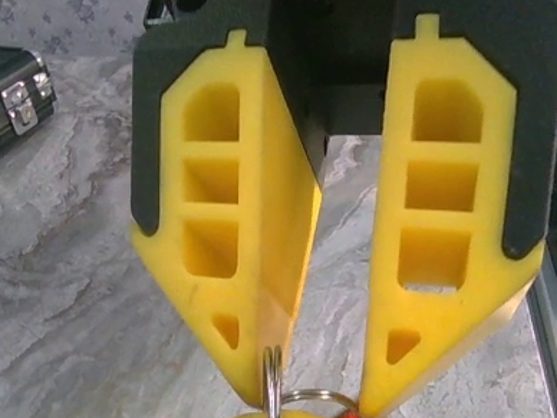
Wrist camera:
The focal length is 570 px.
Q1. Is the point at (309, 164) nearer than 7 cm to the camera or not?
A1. No

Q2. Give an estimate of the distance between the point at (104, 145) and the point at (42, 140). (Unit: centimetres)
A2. 6.2

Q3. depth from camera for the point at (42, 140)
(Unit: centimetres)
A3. 50.7

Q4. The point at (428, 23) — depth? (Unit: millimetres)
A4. 90

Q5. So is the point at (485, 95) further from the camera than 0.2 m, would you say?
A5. No

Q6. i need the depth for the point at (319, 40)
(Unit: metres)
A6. 0.125

